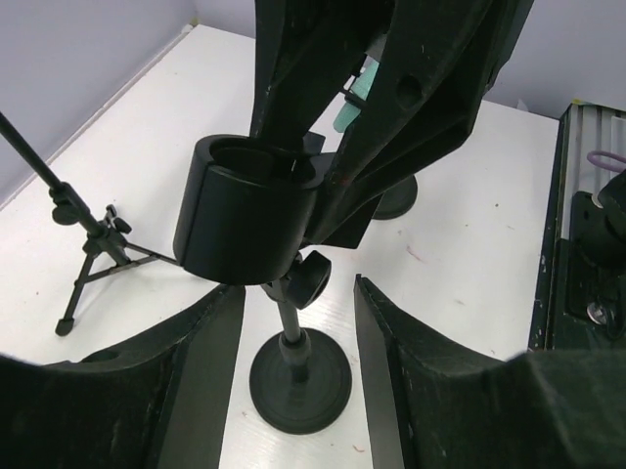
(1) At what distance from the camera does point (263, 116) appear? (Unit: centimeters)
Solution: 14.8
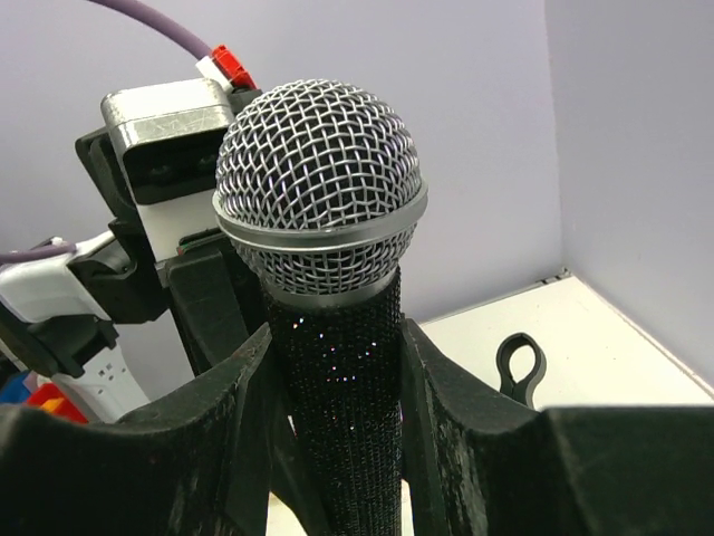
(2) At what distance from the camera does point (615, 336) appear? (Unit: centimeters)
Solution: 74.0
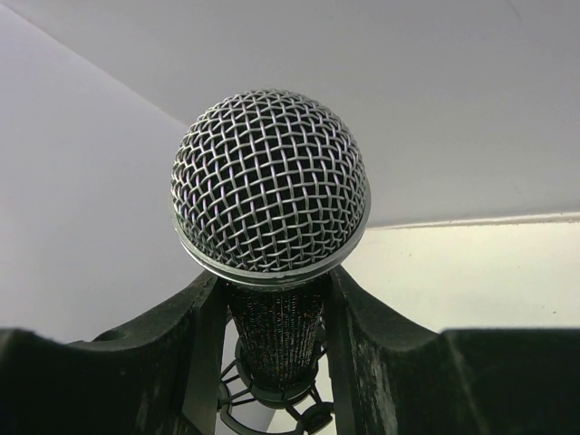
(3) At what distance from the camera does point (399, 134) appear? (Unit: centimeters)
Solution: 54.4
